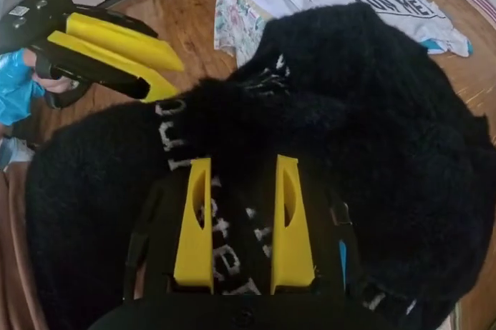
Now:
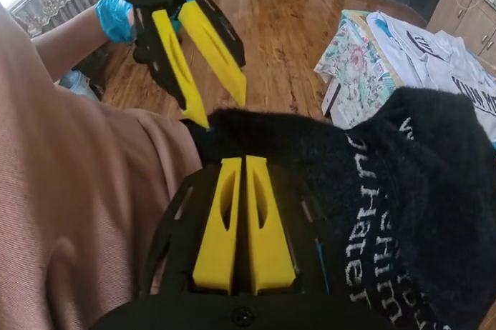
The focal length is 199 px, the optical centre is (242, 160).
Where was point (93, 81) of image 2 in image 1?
[30, 140]
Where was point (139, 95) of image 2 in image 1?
hidden
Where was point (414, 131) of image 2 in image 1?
[289, 63]
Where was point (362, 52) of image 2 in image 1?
[236, 10]
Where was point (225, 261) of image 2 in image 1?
moved
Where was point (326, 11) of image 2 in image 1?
out of view
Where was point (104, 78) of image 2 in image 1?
[40, 133]
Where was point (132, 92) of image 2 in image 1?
hidden
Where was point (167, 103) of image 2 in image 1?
hidden
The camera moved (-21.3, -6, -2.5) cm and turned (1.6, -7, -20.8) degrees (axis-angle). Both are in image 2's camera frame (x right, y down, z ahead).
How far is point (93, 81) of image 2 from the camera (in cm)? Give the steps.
Same point in image 1: (30, 140)
Lens distortion: too large to triangulate
Depth by eye ≈ 134.9 cm
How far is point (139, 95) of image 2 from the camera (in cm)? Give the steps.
Same point in image 1: hidden, so can't triangulate
Depth by eye ≈ 136.4 cm
